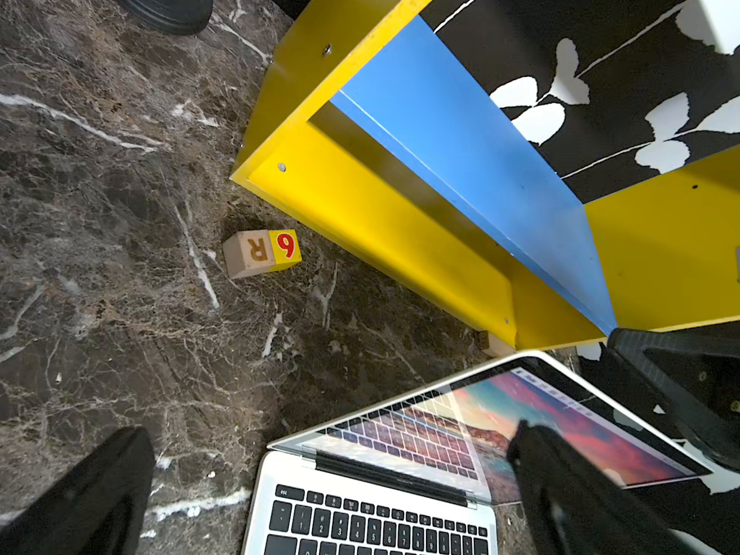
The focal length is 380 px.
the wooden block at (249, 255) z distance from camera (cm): 30.1
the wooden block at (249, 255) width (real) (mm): 39
